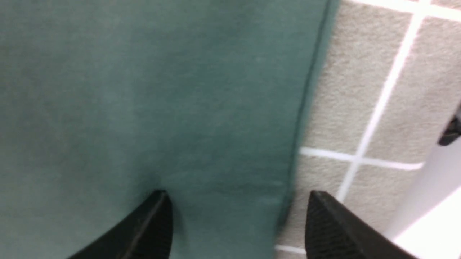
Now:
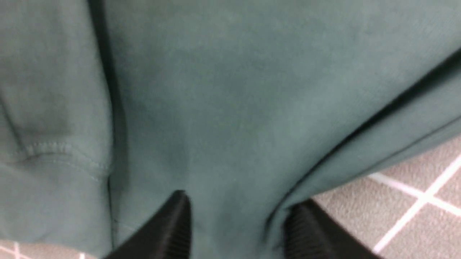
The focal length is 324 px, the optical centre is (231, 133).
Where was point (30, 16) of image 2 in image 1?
out of view
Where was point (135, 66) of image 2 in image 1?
out of view
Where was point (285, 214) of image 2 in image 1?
on the gripper
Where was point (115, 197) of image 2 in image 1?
out of view
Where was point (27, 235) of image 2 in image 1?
out of view
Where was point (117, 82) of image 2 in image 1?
out of view
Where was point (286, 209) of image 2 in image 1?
on the gripper
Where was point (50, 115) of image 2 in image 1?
out of view
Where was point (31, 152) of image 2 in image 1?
out of view
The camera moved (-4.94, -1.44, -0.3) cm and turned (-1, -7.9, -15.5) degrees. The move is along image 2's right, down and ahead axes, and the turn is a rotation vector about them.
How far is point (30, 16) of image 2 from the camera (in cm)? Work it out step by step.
Same point in image 1: out of view, so can't triangulate
Depth ≈ 11.6 cm
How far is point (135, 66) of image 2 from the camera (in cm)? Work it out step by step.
Same point in image 1: out of view, so can't triangulate
Depth ≈ 11.9 cm
